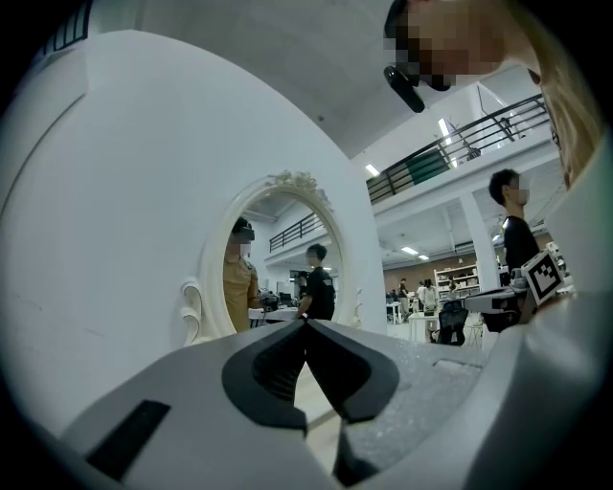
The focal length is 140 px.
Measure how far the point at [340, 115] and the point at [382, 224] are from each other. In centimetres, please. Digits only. 331.3
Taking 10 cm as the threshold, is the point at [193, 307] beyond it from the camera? yes
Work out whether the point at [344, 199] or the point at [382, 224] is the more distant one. point at [382, 224]
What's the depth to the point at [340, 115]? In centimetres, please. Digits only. 319.0
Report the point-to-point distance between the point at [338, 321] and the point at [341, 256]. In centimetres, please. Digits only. 26.4
